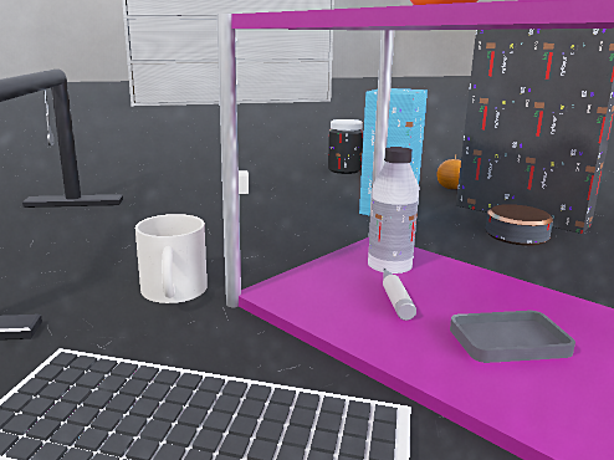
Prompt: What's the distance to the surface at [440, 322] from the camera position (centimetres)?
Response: 51.9

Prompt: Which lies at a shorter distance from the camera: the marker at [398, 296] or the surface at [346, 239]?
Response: marker at [398, 296]

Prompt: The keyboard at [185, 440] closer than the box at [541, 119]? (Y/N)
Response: Y

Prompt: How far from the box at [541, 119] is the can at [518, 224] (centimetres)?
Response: 17.1

